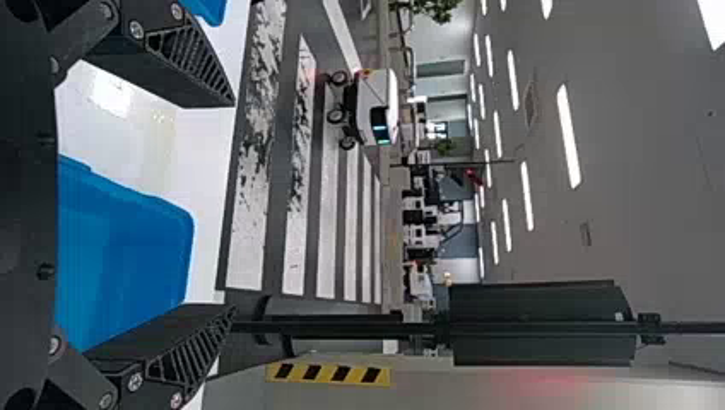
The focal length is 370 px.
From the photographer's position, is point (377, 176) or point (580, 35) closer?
point (580, 35)

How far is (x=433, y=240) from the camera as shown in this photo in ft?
34.13

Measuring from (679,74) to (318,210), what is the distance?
2.90 meters

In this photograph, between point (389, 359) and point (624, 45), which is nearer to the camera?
point (389, 359)

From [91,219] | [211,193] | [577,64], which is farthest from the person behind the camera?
[577,64]

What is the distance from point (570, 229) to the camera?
4.59 m

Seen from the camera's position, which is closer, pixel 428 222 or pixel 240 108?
pixel 240 108

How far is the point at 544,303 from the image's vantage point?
1556 mm

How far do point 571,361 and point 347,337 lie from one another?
95.1cm

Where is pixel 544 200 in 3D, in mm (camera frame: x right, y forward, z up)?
(2659, 5584, 38)

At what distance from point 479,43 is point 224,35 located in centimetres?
898.2

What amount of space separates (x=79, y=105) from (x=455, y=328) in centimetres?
144.5

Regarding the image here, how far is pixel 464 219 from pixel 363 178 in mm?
5956

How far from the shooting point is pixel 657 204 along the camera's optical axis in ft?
8.91

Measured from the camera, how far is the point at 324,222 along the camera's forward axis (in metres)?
3.67

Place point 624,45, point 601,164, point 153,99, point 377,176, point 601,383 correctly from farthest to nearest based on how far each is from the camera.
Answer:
point 377,176
point 601,164
point 624,45
point 601,383
point 153,99

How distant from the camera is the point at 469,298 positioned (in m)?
1.63

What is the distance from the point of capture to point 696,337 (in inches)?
93.07

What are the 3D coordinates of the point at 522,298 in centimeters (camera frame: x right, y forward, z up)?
(66.1, 158.8, -40.8)

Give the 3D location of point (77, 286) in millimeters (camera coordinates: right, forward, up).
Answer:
(-334, 423, -95)

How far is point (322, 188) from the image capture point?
3.68 m

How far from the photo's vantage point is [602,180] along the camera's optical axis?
3640 mm

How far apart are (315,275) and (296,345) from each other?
667mm
